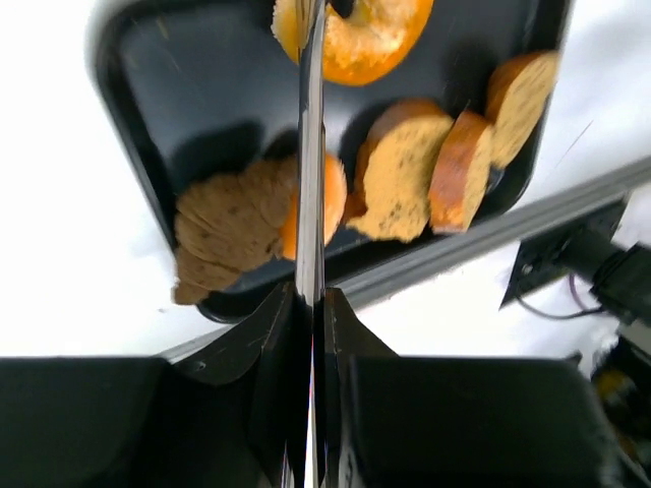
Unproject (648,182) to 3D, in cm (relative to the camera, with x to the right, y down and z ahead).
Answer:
(44.2, -9.0, 54.1)

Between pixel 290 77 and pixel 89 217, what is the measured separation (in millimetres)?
159

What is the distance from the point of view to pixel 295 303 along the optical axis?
124 millimetres

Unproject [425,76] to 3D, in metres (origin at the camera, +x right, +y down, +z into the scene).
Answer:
(0.077, -0.132, 0.307)

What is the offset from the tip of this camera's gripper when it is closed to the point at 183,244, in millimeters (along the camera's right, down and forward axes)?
(-82, -19, 98)

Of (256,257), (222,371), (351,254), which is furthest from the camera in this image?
(351,254)

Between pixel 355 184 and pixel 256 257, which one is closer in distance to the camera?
pixel 256 257

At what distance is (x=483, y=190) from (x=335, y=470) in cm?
35.5

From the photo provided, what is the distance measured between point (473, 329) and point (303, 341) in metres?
0.503

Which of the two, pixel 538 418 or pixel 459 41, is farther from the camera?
pixel 459 41

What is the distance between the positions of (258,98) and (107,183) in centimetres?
11.1

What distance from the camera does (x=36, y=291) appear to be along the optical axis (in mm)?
266

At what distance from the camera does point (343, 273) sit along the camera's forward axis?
36.2cm

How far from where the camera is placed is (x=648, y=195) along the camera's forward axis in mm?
582

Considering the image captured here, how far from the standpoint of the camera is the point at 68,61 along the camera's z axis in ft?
0.682

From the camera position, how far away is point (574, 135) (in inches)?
16.97

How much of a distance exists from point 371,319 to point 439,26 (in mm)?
287

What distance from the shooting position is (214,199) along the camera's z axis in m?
0.236

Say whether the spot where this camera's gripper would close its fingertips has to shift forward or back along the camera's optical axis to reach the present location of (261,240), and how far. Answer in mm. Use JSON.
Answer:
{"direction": "forward", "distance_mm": 111}

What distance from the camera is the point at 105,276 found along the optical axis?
0.283 meters

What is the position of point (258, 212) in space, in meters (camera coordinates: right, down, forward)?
(-0.041, -0.022, 0.248)

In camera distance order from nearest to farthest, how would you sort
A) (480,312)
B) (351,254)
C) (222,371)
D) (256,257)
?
(222,371), (256,257), (351,254), (480,312)

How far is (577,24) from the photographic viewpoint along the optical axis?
1.138ft

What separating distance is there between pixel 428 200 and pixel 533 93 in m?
0.118

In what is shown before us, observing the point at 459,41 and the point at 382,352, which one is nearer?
the point at 382,352

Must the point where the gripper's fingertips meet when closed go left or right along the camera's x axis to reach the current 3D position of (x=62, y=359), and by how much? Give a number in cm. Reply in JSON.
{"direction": "left", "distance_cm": 1.7}

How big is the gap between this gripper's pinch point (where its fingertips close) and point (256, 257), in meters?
0.125
